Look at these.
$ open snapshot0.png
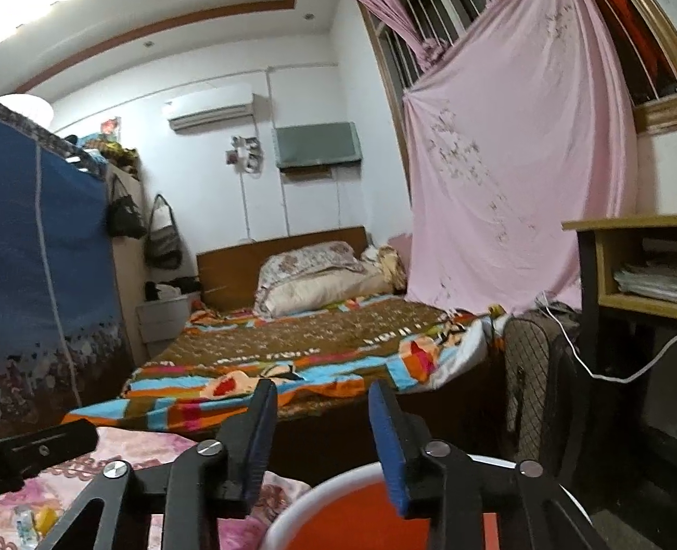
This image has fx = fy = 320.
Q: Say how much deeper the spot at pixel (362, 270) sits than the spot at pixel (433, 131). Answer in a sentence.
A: My estimate is 0.7 m.
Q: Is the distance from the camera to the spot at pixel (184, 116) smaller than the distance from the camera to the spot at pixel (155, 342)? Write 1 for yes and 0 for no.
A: 0
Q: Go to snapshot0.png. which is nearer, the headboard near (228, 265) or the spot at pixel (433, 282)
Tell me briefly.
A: The spot at pixel (433, 282), I think.
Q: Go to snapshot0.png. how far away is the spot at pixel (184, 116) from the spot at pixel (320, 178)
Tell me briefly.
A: Roughly 1.4 m.
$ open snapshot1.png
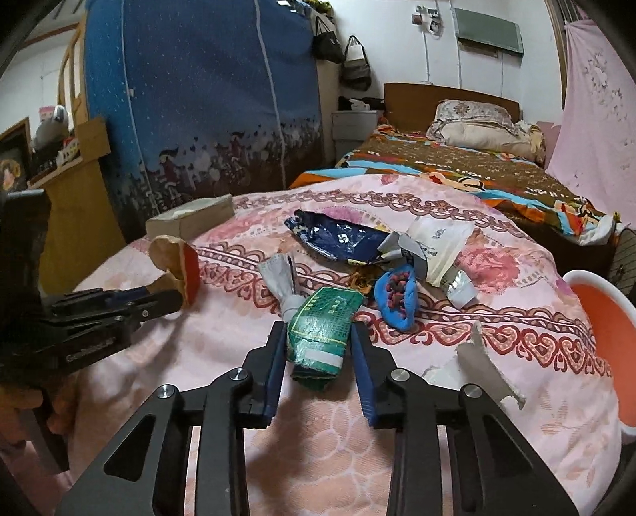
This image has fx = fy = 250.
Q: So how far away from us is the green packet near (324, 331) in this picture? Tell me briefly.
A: 0.1 m from the camera.
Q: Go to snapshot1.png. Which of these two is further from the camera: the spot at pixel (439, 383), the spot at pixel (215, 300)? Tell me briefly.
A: The spot at pixel (215, 300).
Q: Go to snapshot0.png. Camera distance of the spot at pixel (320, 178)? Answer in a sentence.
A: It's about 2.7 m away.
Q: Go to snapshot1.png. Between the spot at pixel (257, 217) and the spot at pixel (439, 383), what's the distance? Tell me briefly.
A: Estimated: 0.3 m.
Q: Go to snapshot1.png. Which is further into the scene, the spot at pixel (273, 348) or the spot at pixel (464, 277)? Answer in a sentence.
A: It would be the spot at pixel (464, 277).
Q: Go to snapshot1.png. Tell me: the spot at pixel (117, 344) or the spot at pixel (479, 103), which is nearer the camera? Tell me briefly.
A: The spot at pixel (117, 344).
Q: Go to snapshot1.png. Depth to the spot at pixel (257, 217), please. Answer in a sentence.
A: I'd say 0.3 m.
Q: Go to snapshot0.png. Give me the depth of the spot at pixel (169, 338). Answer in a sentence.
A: It's 2.0 m away.
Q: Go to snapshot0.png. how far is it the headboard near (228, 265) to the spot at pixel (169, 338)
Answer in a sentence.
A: It's about 0.8 m.
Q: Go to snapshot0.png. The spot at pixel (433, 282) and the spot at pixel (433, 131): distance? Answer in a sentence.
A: I get 0.8 m.
